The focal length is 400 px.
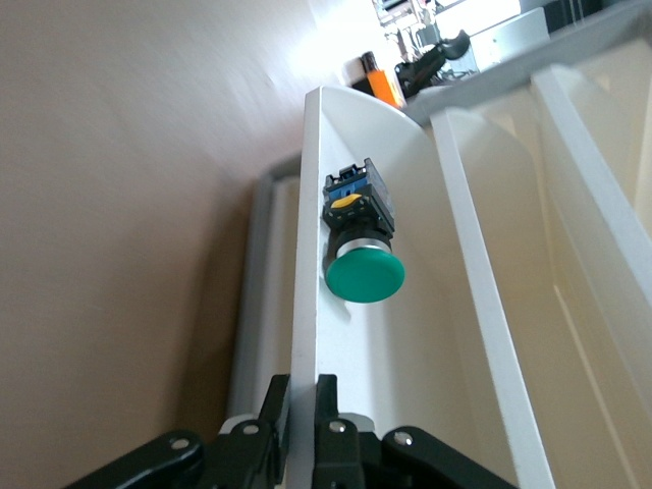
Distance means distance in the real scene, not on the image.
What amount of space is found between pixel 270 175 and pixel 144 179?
121mm

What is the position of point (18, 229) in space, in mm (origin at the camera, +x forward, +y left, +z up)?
(154, 122, 8)

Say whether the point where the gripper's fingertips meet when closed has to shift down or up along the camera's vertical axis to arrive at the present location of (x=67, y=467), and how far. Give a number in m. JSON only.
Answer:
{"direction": "down", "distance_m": 0.020}

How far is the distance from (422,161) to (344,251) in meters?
0.139

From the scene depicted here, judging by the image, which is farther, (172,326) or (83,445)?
(172,326)

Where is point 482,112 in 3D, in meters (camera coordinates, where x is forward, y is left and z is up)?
(0.280, -0.109, 0.097)

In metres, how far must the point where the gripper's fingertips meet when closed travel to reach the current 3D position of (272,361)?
0.070

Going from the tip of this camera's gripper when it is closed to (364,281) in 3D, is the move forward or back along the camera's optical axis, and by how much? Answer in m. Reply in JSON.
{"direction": "forward", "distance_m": 0.034}

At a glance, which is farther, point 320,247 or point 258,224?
point 258,224

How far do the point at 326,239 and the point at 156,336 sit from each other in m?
0.099

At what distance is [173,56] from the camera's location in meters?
0.272

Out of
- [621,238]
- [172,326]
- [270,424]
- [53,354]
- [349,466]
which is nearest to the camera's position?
[349,466]

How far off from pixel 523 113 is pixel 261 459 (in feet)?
0.914

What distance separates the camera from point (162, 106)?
0.249m

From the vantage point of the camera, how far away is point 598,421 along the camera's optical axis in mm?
409

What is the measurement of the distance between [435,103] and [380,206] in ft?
0.380

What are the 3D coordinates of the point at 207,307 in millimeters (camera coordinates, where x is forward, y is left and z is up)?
(237, 73, -35)

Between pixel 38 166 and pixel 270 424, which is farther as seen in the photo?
pixel 38 166

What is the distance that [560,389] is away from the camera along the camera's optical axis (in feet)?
1.453

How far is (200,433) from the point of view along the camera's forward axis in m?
0.207

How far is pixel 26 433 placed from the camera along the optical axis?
13.9 cm

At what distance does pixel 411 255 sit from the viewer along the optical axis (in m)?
0.345

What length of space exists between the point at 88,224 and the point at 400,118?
0.203m

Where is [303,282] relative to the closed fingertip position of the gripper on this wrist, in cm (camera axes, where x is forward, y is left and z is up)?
(1.2, 0.1, 4.7)

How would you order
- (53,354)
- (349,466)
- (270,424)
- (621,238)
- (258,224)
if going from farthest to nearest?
(258,224)
(621,238)
(53,354)
(270,424)
(349,466)

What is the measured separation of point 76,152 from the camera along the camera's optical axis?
7.32 inches

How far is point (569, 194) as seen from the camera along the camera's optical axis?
24.4 centimetres
